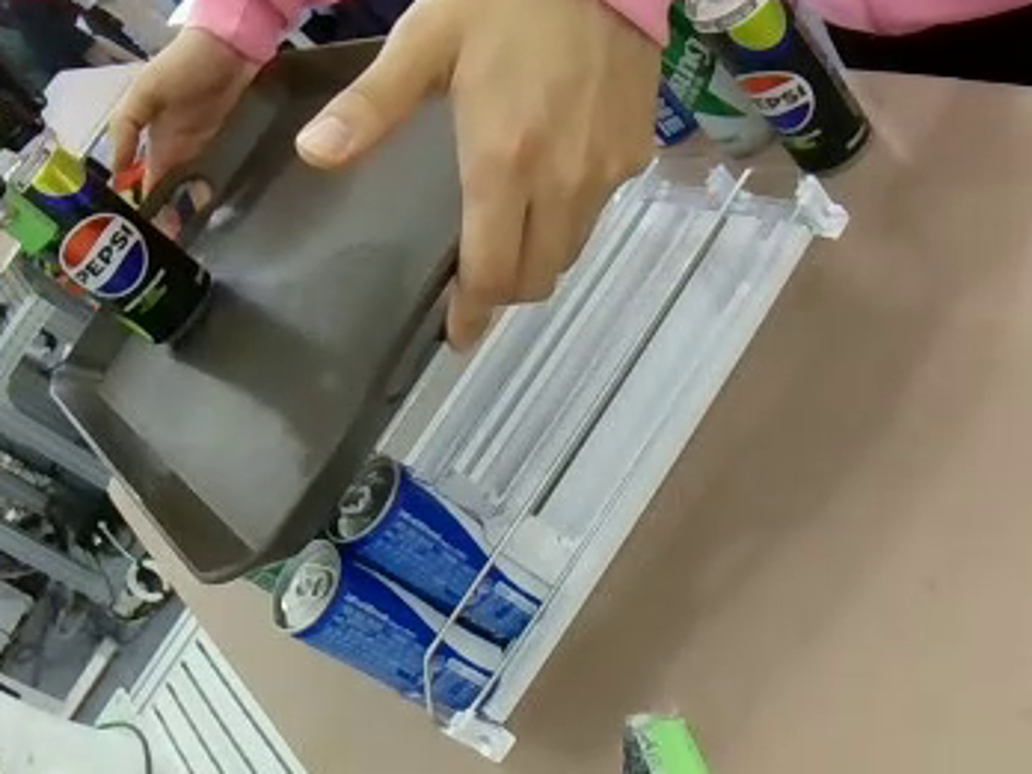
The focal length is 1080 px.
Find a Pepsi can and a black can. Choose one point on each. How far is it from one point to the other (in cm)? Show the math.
Pepsi can: at (395, 526), depth ~ 53.5 cm
Black can: at (793, 81), depth ~ 56.7 cm
Gap across the image ~ 34.2 cm
Depth gap = 56.7 - 53.5 = 3.2 cm
Total distance = sqrt(gap across the image**2 + depth gap**2) = sqrt(34.2**2 + 3.2**2) = 34.3 cm
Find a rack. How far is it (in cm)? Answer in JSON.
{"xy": [556, 437], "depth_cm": 67.7}
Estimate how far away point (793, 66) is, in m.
0.561
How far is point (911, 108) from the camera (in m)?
0.594
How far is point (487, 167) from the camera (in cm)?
40.9
